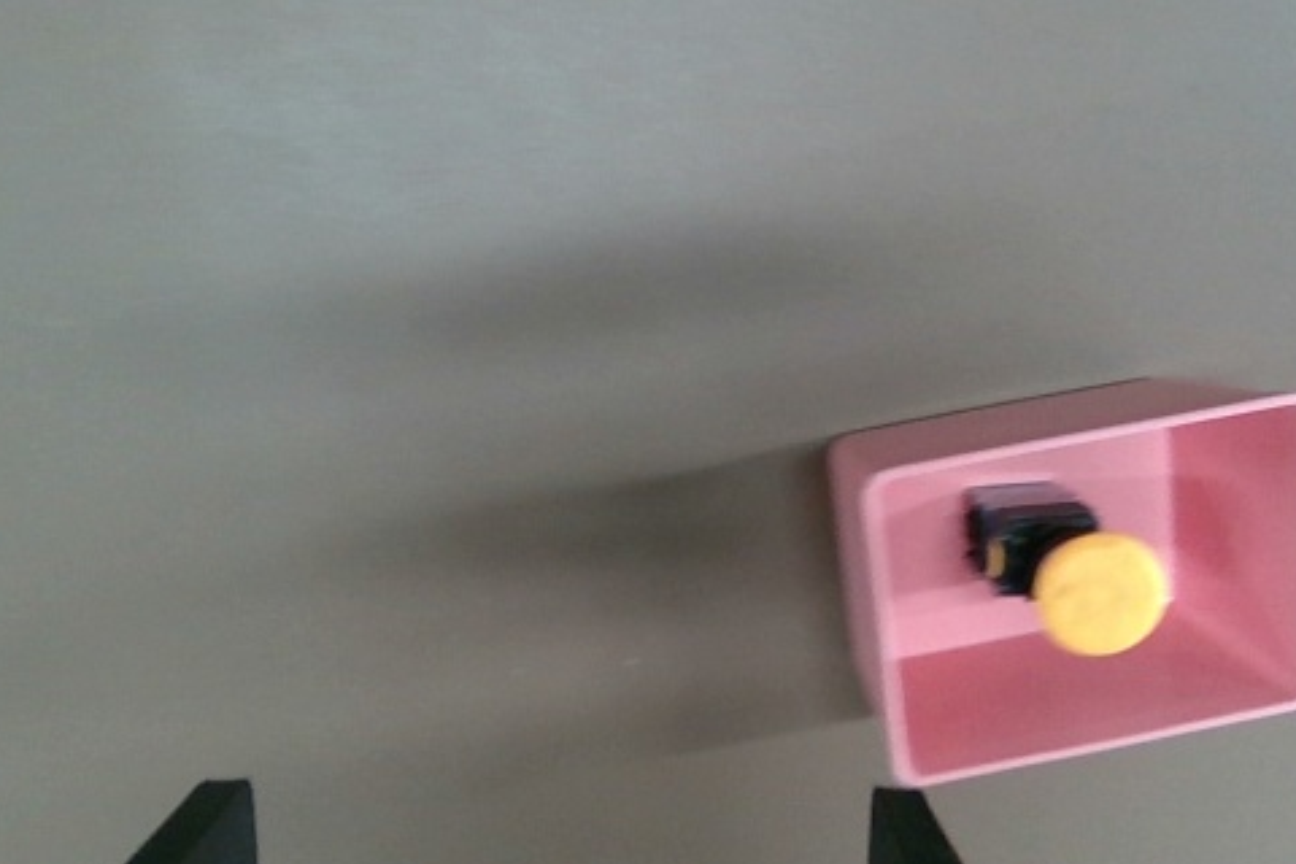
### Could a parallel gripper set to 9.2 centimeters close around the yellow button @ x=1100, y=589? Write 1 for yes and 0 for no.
1

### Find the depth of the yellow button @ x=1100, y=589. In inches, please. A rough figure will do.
It's about 12 inches away.

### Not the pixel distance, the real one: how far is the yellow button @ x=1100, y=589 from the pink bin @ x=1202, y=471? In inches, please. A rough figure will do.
Approximately 4 inches.

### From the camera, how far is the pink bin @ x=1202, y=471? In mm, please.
376 millimeters or so.

